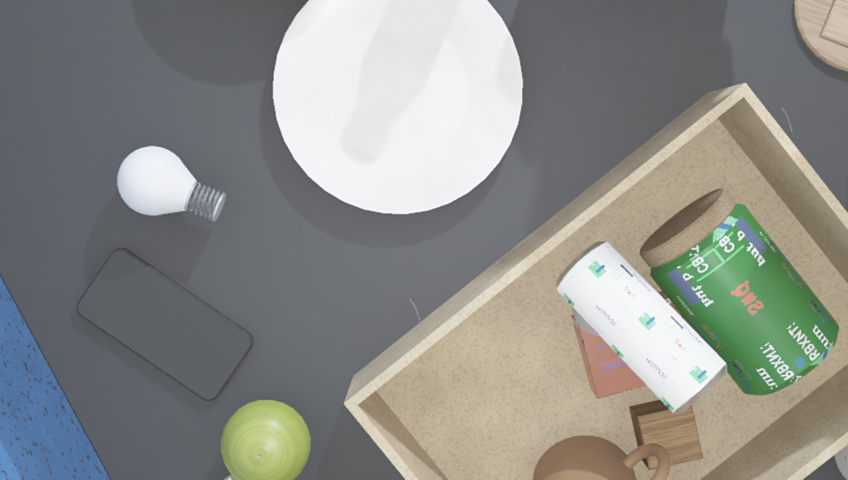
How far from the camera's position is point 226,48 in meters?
1.007

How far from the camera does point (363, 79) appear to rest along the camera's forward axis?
3.295 feet

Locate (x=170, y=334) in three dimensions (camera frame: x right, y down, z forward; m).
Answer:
(-0.212, 0.079, 1.013)

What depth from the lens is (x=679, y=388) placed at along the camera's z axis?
86.6 centimetres

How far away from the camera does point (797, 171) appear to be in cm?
90.4

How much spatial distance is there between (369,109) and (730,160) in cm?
30.4

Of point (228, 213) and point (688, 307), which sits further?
point (228, 213)

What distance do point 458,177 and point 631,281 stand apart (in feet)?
0.607

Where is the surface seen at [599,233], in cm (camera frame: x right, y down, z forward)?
(14.7, -0.5, 101.3)

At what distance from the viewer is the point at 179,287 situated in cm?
101.2

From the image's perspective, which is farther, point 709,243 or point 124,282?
point 124,282

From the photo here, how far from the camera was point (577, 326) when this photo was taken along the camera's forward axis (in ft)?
3.222

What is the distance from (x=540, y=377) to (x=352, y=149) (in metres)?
0.248

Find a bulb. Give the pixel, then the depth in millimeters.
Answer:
(164, 185), 962 millimeters

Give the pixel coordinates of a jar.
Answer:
[740,293]

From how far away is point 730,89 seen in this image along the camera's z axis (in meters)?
0.917

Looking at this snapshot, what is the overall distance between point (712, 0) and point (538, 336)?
315 mm

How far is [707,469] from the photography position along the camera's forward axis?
102.5cm
